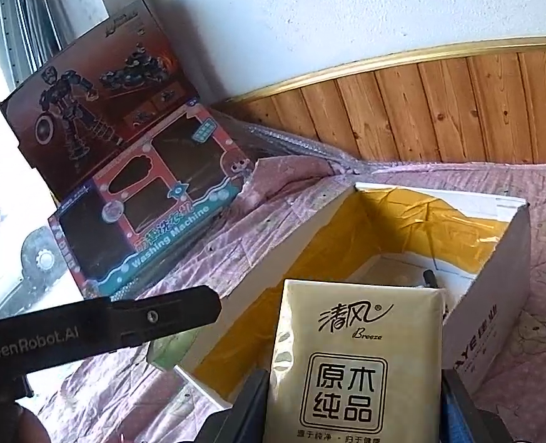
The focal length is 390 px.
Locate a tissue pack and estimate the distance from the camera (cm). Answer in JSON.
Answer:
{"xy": [353, 398], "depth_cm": 9.6}

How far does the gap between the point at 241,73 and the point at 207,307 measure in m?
0.826

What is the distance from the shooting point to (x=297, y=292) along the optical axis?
0.408 feet

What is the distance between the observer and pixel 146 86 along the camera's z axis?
0.897m

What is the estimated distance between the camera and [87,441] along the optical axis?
448 mm

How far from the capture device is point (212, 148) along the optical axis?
0.879 m

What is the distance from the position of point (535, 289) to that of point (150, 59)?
94.3 cm

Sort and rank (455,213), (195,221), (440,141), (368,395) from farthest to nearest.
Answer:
(195,221)
(440,141)
(455,213)
(368,395)

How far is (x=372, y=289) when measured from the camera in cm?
11.7

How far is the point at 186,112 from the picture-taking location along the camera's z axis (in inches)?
35.96

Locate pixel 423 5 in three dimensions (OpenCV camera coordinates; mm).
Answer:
(234, -385, 556)

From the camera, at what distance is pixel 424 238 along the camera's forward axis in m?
0.434

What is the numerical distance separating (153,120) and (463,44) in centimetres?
71.0

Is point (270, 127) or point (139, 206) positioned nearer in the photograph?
point (139, 206)

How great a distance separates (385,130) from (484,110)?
21.2 centimetres

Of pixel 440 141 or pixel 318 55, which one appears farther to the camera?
pixel 318 55

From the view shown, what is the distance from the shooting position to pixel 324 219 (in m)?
0.452

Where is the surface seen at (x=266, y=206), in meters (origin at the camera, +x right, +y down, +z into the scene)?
(-0.014, -0.032, 0.822)
